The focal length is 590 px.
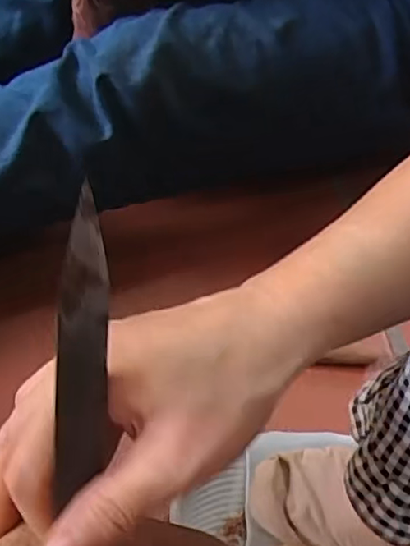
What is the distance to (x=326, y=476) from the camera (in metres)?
0.429

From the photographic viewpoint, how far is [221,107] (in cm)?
49.7

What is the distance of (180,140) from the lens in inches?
19.39

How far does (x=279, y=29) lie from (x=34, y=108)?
226mm

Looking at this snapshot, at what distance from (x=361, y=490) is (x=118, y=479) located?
14.4 centimetres

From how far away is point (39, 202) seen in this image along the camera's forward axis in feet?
1.571

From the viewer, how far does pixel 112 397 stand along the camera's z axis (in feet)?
0.676

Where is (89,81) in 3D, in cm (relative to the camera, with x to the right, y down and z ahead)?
(-9.3, -15.4, 46.1)

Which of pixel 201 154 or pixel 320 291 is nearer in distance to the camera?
pixel 320 291

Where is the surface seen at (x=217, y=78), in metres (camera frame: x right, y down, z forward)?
(0.010, -0.164, 0.490)

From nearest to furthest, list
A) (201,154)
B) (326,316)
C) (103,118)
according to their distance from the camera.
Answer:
(326,316) < (103,118) < (201,154)

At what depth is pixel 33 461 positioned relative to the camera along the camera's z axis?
0.655 ft

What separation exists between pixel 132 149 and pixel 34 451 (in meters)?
0.323

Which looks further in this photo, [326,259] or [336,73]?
[336,73]

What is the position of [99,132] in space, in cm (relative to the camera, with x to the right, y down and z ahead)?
(-8.5, -11.4, 46.7)

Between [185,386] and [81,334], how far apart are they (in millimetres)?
41

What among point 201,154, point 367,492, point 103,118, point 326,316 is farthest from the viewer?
point 201,154

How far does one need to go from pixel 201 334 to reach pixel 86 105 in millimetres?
306

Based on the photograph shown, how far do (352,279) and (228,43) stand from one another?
32.4 centimetres

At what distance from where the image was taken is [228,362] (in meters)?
0.211

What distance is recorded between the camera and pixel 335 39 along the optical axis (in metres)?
0.533

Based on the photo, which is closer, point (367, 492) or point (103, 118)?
point (367, 492)

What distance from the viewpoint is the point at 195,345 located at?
21.3 centimetres
